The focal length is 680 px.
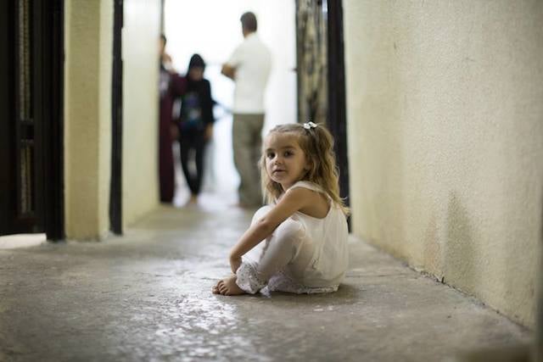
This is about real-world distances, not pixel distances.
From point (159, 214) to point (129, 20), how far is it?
6.16 ft

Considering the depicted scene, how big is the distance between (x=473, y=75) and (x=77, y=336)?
5.05 feet

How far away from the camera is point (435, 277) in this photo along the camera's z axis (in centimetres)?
285

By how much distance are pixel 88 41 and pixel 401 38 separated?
6.02 ft

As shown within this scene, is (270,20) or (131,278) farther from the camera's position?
(270,20)

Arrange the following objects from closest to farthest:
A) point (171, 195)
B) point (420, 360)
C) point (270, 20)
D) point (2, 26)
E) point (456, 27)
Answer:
point (420, 360) < point (456, 27) < point (2, 26) < point (171, 195) < point (270, 20)

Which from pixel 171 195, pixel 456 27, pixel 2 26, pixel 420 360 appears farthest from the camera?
pixel 171 195

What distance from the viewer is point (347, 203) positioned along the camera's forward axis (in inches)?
182

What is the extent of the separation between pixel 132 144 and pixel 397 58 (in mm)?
2638

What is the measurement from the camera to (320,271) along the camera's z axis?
8.57 ft

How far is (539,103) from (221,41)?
32.9 feet

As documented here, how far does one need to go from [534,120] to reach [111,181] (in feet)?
9.75

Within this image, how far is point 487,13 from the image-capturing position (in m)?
2.21

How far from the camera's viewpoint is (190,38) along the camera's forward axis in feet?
38.0

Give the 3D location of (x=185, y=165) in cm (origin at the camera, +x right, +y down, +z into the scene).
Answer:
(-96, -17, 760)

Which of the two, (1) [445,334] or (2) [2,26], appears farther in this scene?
(2) [2,26]

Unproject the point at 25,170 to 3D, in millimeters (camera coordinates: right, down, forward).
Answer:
(-1382, -57, 3842)

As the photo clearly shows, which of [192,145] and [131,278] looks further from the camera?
[192,145]

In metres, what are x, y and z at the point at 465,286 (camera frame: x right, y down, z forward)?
(0.72, 0.39, 2.53)

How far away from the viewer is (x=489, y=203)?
226cm

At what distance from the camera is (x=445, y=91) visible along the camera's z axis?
2639 millimetres

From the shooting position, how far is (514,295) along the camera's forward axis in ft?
6.89

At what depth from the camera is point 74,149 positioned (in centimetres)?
398
